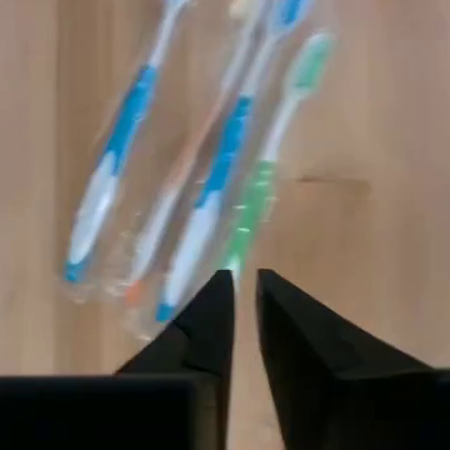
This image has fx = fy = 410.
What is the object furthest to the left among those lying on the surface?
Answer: A blue and white toothbrush
How close are the fingertips to the green-handled brush near (x=269, y=163), distance-wise?
Answer: 0.106 m in a straight line.
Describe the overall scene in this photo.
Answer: Four toothbrushes lie roughly side by side on a light wooden surface, seen from above. Two are blue and white, one is orange and white, and one is green and white, and some seem to be in clear plastic wrapping. The dark jaws of a gripper reach in from the bottom, and the image is somewhat blurry.
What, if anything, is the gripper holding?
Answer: The gripper doesn't appear to be holding anything; its jaws are open.
